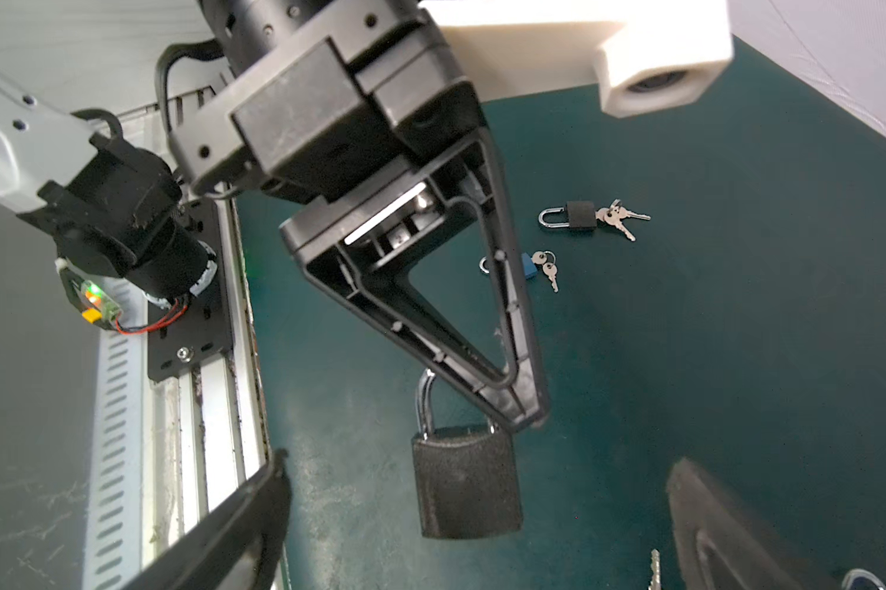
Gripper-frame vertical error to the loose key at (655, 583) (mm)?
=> Down by 215 mm
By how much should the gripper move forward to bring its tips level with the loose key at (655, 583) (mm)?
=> 83 mm
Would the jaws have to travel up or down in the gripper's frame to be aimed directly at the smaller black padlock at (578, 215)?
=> Down
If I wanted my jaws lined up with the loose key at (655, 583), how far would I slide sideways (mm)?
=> Right by 118 mm
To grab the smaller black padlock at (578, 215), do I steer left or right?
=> Right
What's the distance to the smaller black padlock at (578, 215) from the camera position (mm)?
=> 418 mm
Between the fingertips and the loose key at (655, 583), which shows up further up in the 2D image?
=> The fingertips
